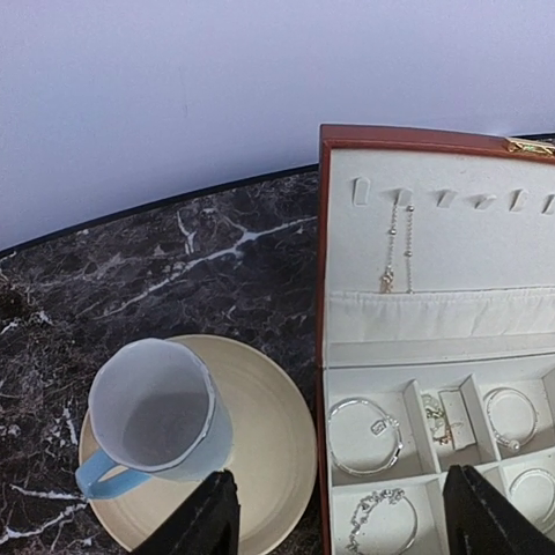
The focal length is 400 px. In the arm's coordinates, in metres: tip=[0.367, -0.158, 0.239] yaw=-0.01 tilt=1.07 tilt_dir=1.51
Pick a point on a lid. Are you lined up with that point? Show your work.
Lid: pixel (496, 237)
Spot straight below the gripper: (319, 518)
Error right in the image ≈ 0.113 m
Error up in the image ≈ 0.159 m
Image right, in the arm's axes = (cos(yaw), sin(yaw)) = (cos(-0.01), sin(-0.01)) = (1.000, -0.010)
Image up, in the arm's axes = (-sin(yaw), cos(yaw)) = (0.010, 1.000)
Move = error right × image right + error up × image up = 0.113 × (1.000, -0.010) + 0.159 × (0.010, 1.000) = (0.115, 0.158) m
Target = tip + move = (0.367, -0.158) + (0.115, 0.158) = (0.482, 0.000) m
Length of the move = √(0.115² + 0.158²) = 0.195 m
Lined up (within 0.02 m)? 0.195 ≥ 0.02, so no
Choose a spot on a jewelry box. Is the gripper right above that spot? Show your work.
Jewelry box: pixel (473, 249)
Spot straight below the gripper: (319, 518)
Error right in the image ≈ 0.098 m
Error up in the image ≈ 0.156 m
Image right, in the arm's axes = (cos(yaw), sin(yaw)) = (cos(-0.01), sin(-0.01)) = (1.000, -0.010)
Image up, in the arm's axes = (-sin(yaw), cos(yaw)) = (0.010, 1.000)
Move = error right × image right + error up × image up = 0.098 × (1.000, -0.010) + 0.156 × (0.010, 1.000) = (0.100, 0.155) m
Target = tip + move = (0.367, -0.158) + (0.100, 0.155) = (0.467, -0.003) m
Length of the move = √(0.100² + 0.155²) = 0.184 m
Lined up (within 0.02 m)? 0.184 ≥ 0.02, so no
